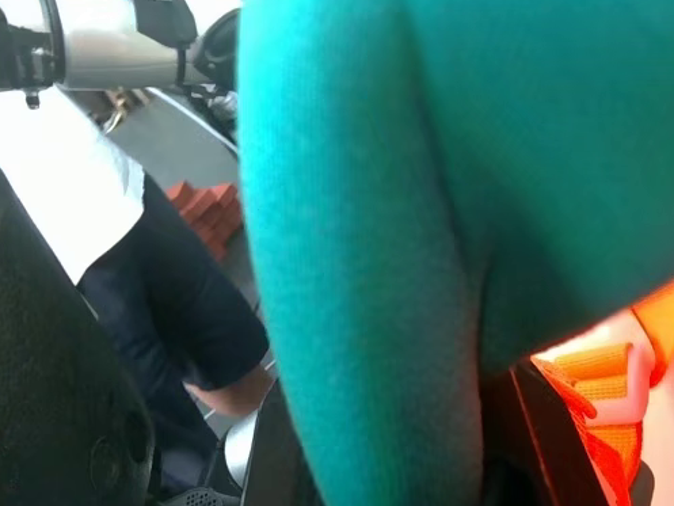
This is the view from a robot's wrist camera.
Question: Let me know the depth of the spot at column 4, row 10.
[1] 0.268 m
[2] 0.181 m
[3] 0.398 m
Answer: [1]

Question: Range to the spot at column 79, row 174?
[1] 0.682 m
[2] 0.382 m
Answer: [1]

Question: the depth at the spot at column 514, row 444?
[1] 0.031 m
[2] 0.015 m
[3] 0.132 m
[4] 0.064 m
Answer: [4]

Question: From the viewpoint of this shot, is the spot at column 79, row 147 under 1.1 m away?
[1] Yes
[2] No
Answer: [1]

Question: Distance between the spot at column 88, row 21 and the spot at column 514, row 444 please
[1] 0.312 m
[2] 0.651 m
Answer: [1]

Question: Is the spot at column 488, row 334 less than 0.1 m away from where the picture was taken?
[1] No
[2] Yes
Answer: [2]

